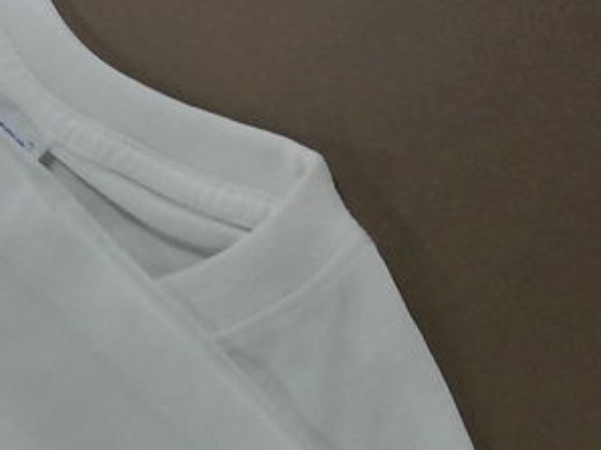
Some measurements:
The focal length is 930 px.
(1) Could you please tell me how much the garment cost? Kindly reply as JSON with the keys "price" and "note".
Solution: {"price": null, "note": "I can't tell what the garment cost from the photo."}
(2) How far from the collar seen at (103, 142) is the spot at pixel (251, 279)? Use centimeters.
Solution: 5.9 cm
(3) Tell me how far into the scene the spot at pixel (65, 118) sits, measured from the camera. Use centimeters.
Solution: 27.2 cm
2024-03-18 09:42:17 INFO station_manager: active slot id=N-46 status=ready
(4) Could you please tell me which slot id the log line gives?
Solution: The slot id given in the log line is N-46.
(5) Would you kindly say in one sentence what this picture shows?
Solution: The picture shows a close view of the neckline and shoulder of a white garment lying on a brown surface.
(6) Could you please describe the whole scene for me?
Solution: A white fabric garment with a rounded neckband, which looks like a folded T-shirt, lies on a plain brown surface. Part of a label with dark markings can be seen at the left edge, inside the neck opening. The brown surface fills the upper right and has nothing else on it.
